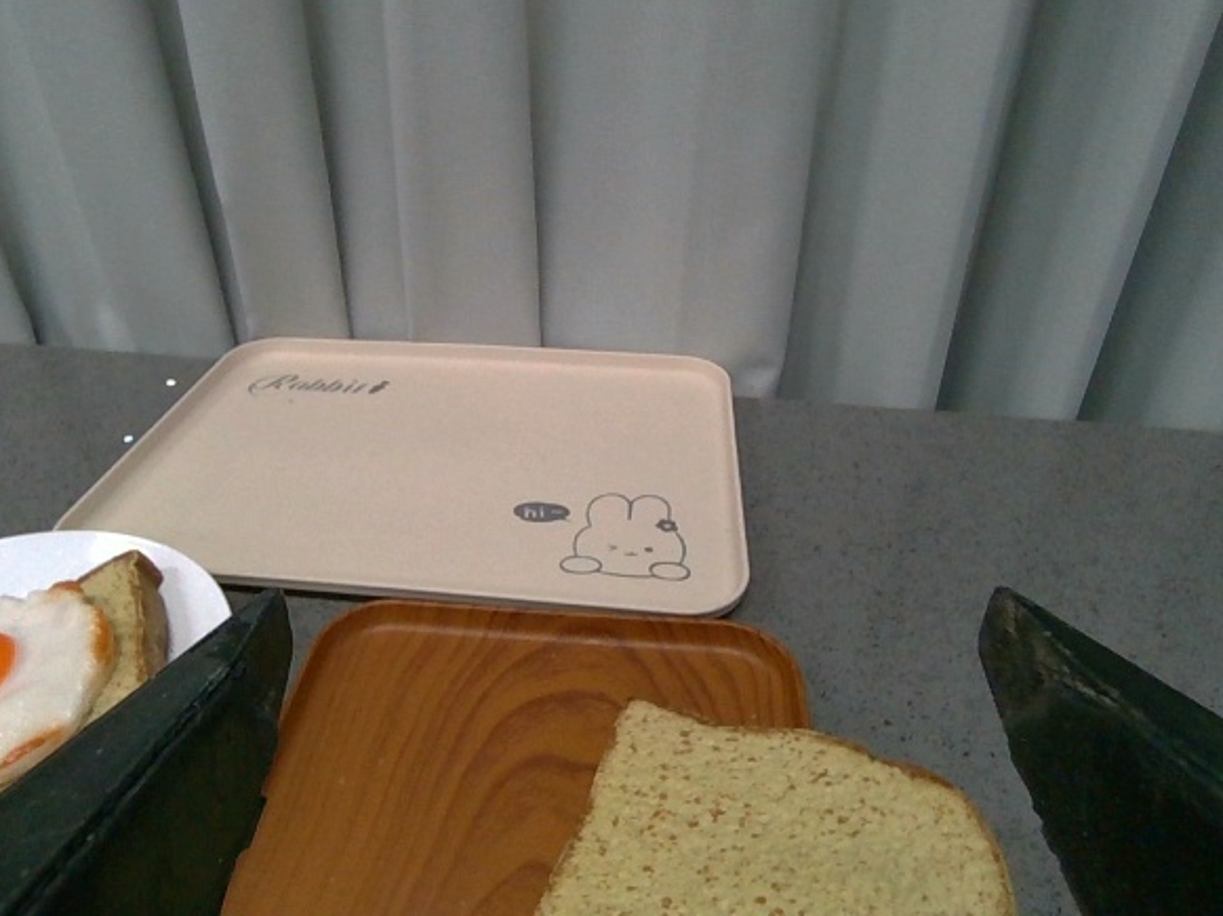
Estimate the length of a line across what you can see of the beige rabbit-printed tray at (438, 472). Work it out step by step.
Real span ≈ 37.6 cm
Edges: (129, 451), (739, 489)
Span in pixels = √((739 − 129)² + (489 − 451)²) = 611 px
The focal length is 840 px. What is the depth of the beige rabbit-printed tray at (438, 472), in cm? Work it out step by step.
Depth = focal length × real span / span in pixels = 840 × 37.6 / 611 = 51.7 cm
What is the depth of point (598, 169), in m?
0.552
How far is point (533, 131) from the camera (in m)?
0.550
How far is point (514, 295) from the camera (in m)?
0.600
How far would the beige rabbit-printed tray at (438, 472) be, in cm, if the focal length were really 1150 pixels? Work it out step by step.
Depth = focal length × real span / span in pixels = 1150 × 37.6 / 611 = 70.8 cm
